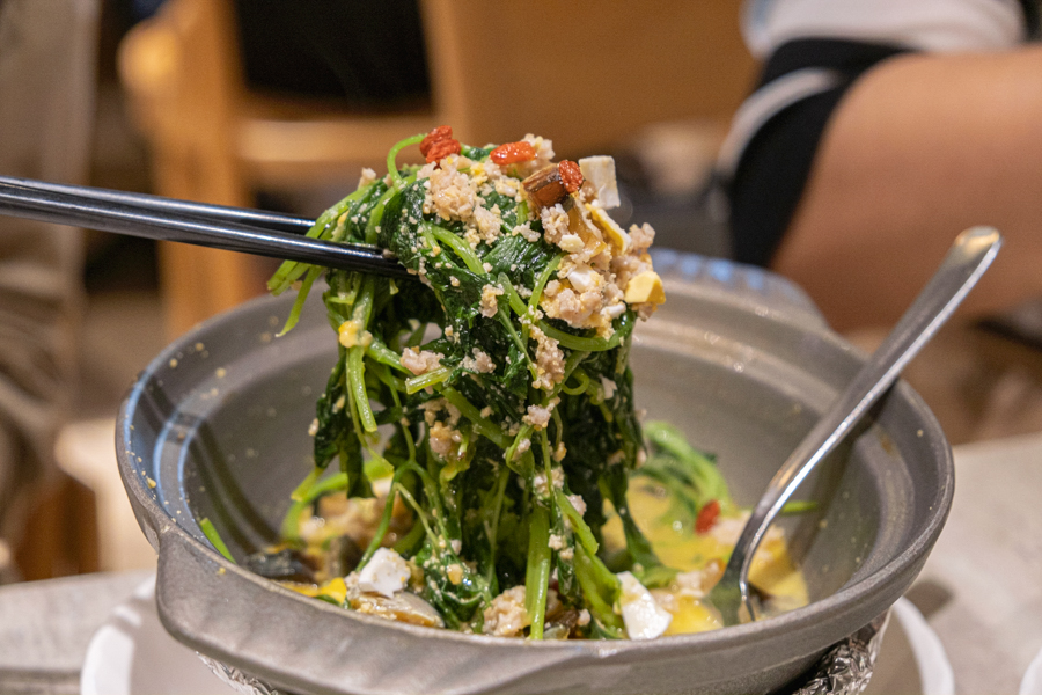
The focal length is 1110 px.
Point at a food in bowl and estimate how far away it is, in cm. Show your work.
Position in the image: (501, 415)
Opposite edges: (413, 137), (571, 633)
Span in pixels = √((571 - 413)² + (633 - 137)²) = 521 px
True span ≈ 12.7 cm
Distance from the camera = focal length × true span / span in pixels = 1110 × 12.7 / 521 = 27.1 cm
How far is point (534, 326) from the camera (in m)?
0.25
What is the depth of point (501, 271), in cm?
25.0
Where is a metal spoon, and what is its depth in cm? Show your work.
Position in the image: (858, 404)
Opposite edges: (712, 602), (990, 227)
Span in pixels = √((990 - 712)² + (602 - 227)²) = 467 px
True span ≈ 12.6 cm
Distance from the camera = focal length × true span / span in pixels = 1110 × 12.6 / 467 = 29.9 cm
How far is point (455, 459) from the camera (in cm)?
26.9
